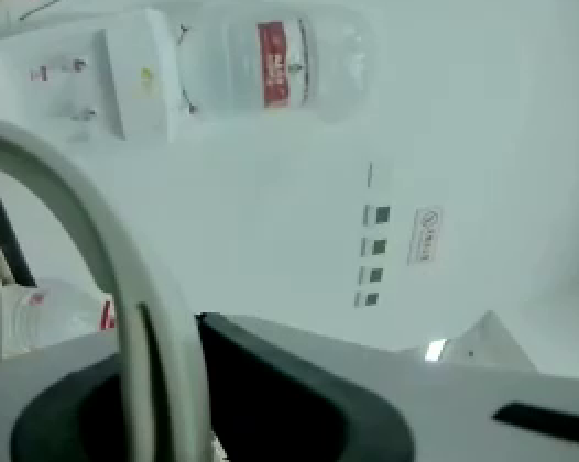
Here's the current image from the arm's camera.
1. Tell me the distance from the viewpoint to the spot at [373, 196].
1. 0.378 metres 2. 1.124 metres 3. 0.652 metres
2
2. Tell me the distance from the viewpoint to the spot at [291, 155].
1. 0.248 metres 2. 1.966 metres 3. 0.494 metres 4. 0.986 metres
4
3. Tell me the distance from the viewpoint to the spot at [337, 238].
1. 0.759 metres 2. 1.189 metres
2
